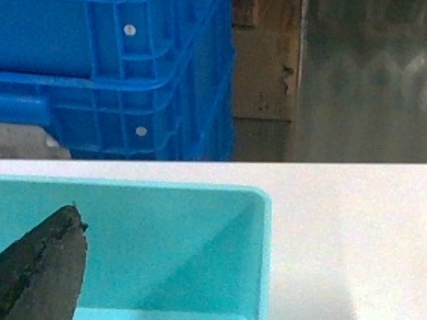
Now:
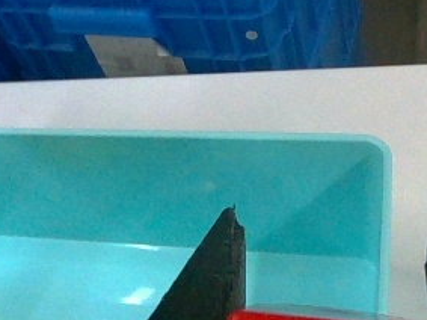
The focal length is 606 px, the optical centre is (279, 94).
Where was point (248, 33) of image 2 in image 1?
[138, 129]
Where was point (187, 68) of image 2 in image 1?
[74, 157]
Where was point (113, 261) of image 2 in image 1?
out of view
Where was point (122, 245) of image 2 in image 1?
out of view
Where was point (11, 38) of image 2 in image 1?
out of view
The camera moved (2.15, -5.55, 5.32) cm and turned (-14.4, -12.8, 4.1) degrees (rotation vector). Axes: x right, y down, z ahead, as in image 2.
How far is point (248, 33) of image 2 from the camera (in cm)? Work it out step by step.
In image 1: (138, 129)
Lens distortion: small
Without the rotation = (138, 129) rotated by (14.4, 12.8, -4.1) degrees = (273, -19)
Parallax in y = -19 - 33 = -52 px
Pixels from centre = -19 - 94 = -113 px
Depth = (focal length × move down - pixels from centre × move ahead) / parallax = (606 × (-5.55) - (-113) × 5.32) / (-52) = (-3363.3 - (-601.16)) / (-52) = -2762.14 / (-52) = 53.1 cm
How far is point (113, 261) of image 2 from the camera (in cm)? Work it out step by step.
In image 1: out of view, so can't triangulate
Estimated depth ≈ 37.9 cm
